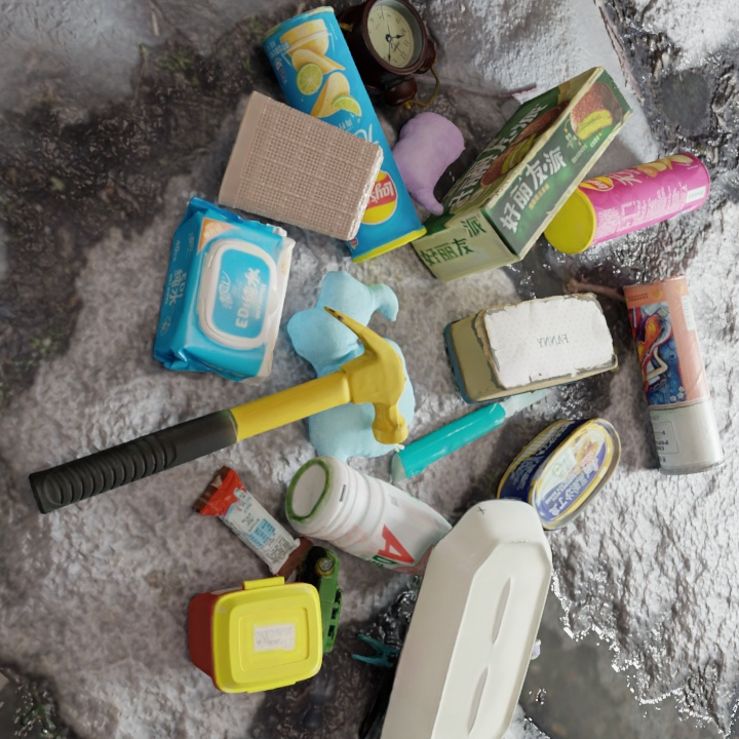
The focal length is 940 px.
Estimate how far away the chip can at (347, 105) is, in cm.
82.8
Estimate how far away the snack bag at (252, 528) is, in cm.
77.0
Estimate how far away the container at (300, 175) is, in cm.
75.8
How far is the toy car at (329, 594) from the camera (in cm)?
78.6
